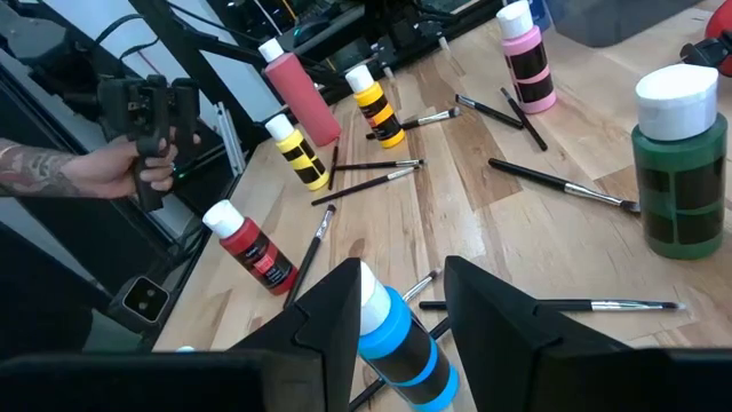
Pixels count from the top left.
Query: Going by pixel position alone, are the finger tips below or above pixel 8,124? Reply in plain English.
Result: The finger tips appear below pixel 8,124 in the frame.
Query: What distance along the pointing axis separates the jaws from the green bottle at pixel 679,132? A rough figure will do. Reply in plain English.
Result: About 6 centimetres along the axis.
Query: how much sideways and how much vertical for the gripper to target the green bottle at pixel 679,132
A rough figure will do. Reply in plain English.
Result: You'd go 12 centimetres to the right and 3 centimetres up.
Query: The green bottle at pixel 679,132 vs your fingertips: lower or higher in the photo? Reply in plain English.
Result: In the photo, the green bottle at pixel 679,132 appears higher than the fingertips.
